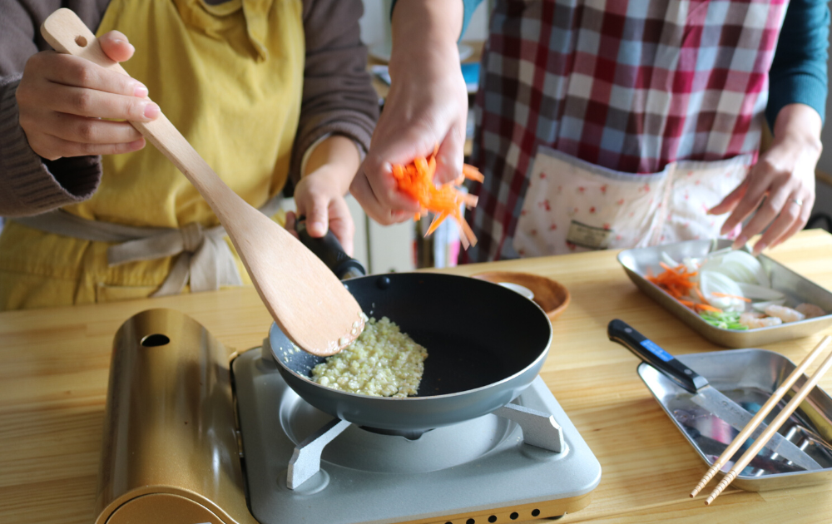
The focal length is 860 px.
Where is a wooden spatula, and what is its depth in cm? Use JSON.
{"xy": [245, 226], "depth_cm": 58.2}
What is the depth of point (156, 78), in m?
0.818
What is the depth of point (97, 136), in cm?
59.9
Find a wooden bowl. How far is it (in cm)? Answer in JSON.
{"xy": [537, 286], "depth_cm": 80.3}
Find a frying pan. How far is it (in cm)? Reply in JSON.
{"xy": [453, 341], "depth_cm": 67.3}
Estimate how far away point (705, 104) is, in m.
0.926
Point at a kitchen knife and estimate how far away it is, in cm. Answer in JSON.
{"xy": [703, 391], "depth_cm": 61.1}
